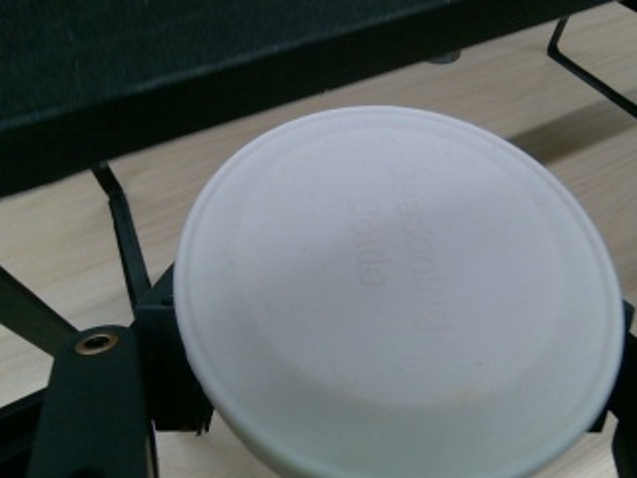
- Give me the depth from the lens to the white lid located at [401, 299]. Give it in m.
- 0.070 meters
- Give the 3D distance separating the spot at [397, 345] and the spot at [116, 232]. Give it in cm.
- 31.7 centimeters
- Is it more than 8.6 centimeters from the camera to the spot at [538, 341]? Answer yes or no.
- No
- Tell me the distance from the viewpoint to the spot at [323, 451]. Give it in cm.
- 5.8 centimeters
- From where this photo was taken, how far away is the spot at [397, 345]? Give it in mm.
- 66 millimeters
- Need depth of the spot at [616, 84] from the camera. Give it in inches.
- 17.0 inches
